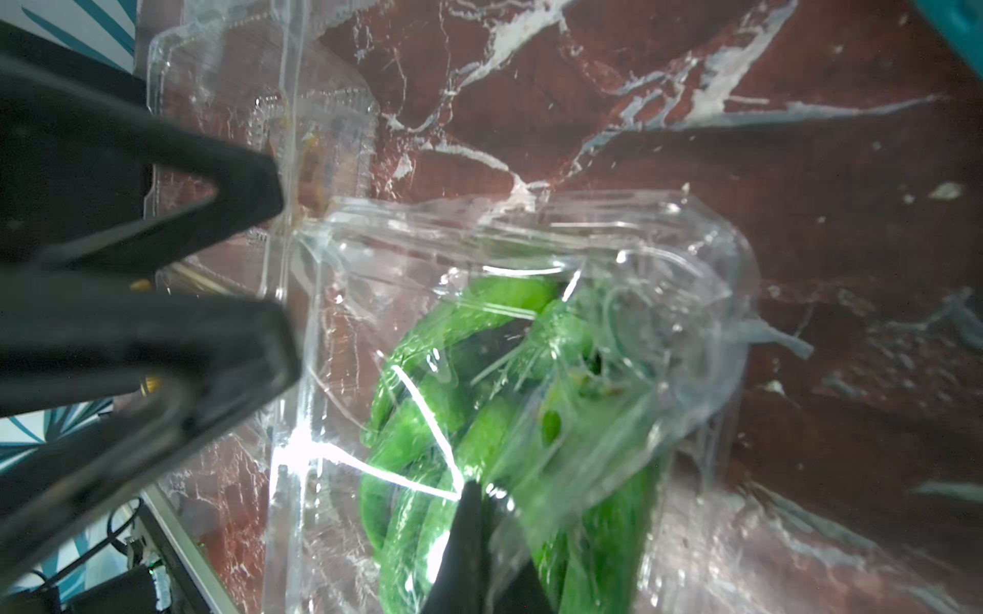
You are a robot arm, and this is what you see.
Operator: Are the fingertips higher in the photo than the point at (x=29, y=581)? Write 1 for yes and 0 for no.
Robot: 1
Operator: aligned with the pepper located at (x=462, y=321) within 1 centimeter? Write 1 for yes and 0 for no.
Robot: 0
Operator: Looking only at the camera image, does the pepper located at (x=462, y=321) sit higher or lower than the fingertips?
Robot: higher
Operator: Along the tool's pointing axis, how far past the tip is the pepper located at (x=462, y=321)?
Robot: around 53 millimeters
